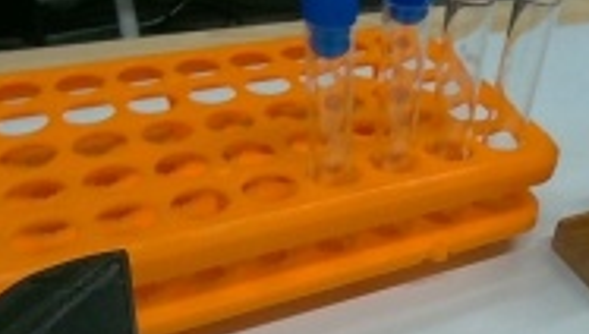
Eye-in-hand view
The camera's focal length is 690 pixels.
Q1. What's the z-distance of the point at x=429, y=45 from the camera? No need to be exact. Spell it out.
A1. Twenty-four centimetres.

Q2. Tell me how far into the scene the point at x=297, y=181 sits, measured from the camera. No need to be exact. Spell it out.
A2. Twenty-three centimetres.

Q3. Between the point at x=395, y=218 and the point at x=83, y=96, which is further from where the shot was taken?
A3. The point at x=83, y=96.

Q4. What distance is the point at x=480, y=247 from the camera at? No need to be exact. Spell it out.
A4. Twenty-seven centimetres.

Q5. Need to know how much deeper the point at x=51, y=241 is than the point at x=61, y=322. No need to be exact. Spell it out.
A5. Fourteen centimetres.

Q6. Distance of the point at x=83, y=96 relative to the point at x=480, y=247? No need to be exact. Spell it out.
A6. Sixteen centimetres.

